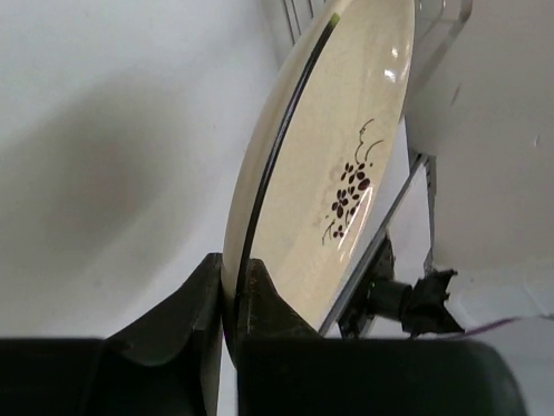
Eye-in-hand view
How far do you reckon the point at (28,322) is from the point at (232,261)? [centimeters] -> 20.9
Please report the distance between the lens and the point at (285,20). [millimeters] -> 434
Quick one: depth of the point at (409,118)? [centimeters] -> 85.4
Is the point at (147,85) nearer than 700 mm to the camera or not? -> Yes.
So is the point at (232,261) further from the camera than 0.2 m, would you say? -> No.
